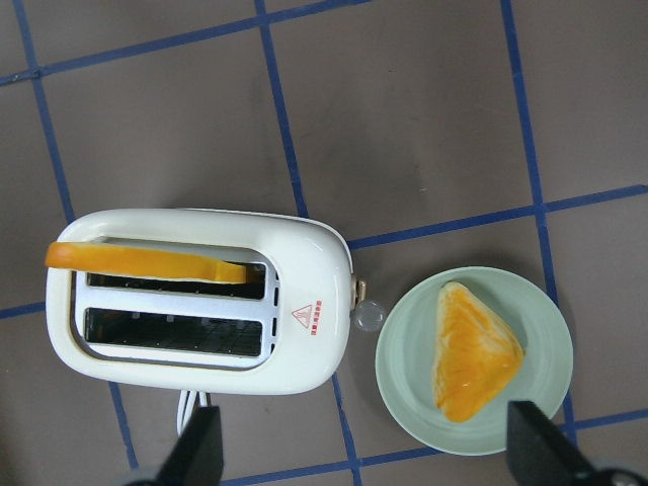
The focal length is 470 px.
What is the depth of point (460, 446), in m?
0.496
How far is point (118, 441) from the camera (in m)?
0.531
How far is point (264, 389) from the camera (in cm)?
34.2
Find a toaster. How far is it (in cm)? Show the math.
Location: (268, 334)
Opposite edges: (47, 289), (351, 311)
Size in pixels = √((351 - 47)² + (311 - 289)²) = 305 px
True size ≈ 22.5 cm
Distance = focal length × true size / size in pixels = 470 × 22.5 / 305 = 34.7 cm
